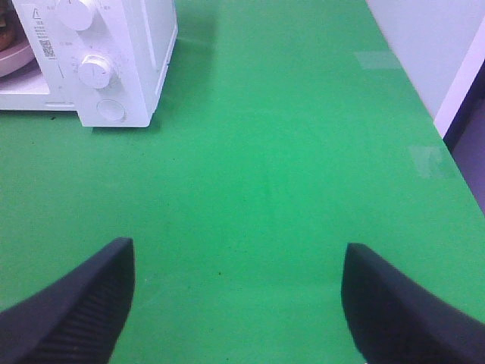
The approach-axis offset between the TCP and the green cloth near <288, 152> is 38.1 cm.
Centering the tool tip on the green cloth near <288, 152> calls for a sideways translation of 6.9 cm to the right.
